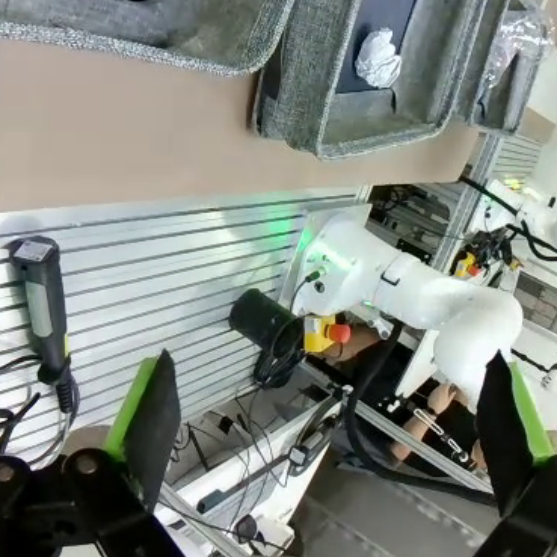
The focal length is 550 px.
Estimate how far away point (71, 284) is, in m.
0.61
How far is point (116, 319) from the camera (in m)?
0.70
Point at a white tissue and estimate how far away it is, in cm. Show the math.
Position in the image: (379, 62)
Edge pixels: (378, 30), (378, 88)
Span in pixels = 88 - 30 = 58 px
Real span ≈ 6.2 cm
Distance from the camera = focal length × real span / span in pixels = 550 × 6.2 / 58 = 58.8 cm
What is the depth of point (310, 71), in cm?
44.1
